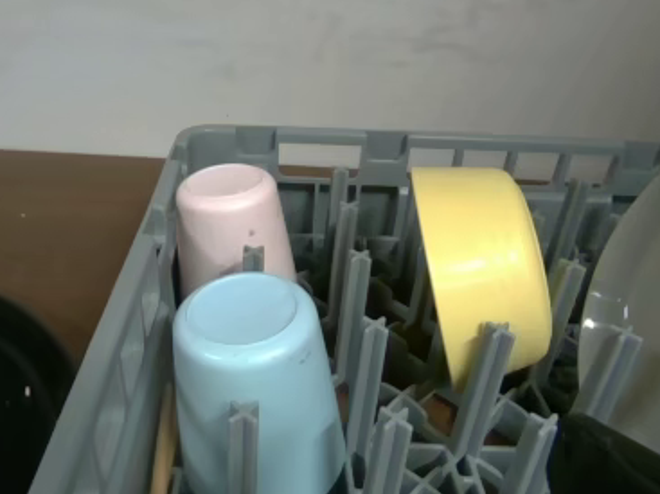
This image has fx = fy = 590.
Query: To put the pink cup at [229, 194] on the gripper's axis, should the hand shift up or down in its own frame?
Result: Down.
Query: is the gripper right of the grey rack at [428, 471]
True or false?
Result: False.
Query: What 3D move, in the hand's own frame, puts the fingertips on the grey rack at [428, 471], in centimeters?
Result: Right 8.1cm / down 15.0cm / forward 13.2cm.
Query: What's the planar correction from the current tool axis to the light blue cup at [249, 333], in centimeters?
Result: Left 0.4cm / down 5.6cm.
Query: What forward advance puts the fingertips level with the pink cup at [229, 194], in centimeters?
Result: 21.6cm.
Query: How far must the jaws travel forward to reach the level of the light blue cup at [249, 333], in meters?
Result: 0.110m.
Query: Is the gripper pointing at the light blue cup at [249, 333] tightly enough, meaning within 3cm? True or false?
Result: False.
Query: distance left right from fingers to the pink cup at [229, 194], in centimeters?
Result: Left 1.6cm.
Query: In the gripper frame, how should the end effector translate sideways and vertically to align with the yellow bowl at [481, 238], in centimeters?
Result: Right 9.6cm / down 3.9cm.
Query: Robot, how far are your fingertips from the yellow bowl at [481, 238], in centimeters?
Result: 18.9cm.
